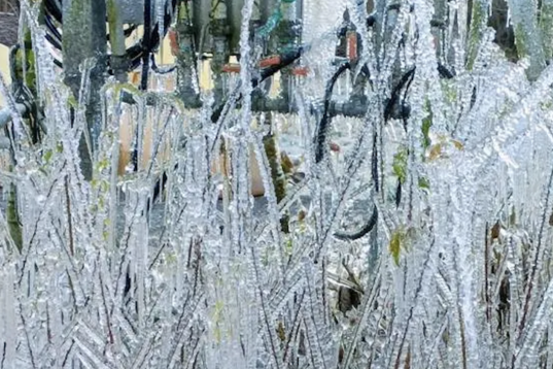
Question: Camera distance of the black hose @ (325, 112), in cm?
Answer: I'd estimate 281.9 centimeters.

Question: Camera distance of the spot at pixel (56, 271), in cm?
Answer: I'd estimate 245.1 centimeters.

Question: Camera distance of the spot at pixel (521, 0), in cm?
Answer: I'd estimate 265.8 centimeters.

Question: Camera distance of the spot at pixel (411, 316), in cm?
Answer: I'd estimate 216.9 centimeters.

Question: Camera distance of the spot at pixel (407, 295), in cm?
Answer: I'd estimate 220.9 centimeters.

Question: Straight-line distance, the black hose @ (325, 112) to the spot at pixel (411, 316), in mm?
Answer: My estimate is 791 millimeters.

